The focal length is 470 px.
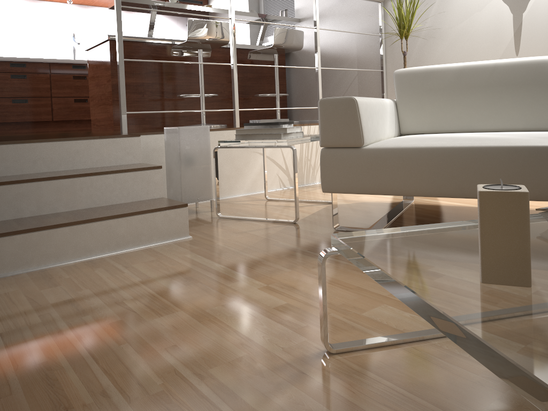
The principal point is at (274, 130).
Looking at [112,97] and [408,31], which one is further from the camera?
[112,97]

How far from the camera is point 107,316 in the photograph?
4.05 feet

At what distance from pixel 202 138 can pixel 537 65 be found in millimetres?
1679

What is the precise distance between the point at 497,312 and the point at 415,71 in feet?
6.35

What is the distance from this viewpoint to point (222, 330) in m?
1.13

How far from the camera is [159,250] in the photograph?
6.07ft

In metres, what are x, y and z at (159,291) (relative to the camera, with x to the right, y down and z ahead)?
(-0.34, 0.48, 1.40)

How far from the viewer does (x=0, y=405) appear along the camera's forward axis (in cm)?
86

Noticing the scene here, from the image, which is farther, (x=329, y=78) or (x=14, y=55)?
(x=14, y=55)

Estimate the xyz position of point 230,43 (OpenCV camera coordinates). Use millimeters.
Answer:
(-284, -575, 3084)

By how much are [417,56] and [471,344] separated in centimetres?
345

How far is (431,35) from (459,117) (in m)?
1.60

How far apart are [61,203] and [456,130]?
1809 millimetres

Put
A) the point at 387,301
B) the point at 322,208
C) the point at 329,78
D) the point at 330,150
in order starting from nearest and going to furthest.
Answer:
the point at 387,301 → the point at 330,150 → the point at 322,208 → the point at 329,78

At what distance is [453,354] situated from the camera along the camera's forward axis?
0.97 meters

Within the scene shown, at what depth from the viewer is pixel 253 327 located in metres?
1.13

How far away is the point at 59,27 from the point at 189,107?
2.62 meters

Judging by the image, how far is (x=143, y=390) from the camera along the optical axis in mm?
887

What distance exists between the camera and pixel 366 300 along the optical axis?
1271mm

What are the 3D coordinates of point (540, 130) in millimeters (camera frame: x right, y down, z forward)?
(1185, -1, 2082)

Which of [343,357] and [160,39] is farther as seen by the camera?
[160,39]

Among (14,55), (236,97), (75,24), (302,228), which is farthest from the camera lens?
(75,24)

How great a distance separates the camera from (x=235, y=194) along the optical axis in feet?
10.0
